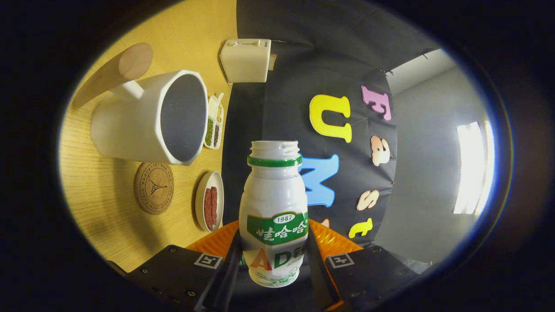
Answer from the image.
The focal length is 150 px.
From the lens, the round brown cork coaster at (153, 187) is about 14.2 cm away.
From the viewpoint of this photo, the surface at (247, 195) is 9.9 cm away.
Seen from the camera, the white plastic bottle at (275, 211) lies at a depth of 8.9 cm.
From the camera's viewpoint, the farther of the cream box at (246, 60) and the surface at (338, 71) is the surface at (338, 71).
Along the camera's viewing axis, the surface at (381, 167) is 84.3 cm out.
